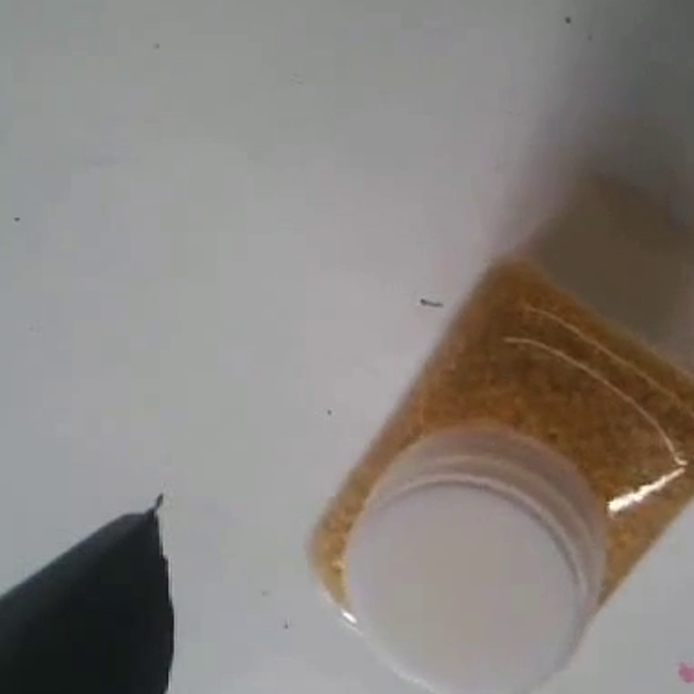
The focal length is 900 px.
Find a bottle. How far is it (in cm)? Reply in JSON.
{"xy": [564, 420], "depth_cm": 15.4}
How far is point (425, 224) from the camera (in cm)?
29.4
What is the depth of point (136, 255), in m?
0.322
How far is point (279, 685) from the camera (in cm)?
35.7
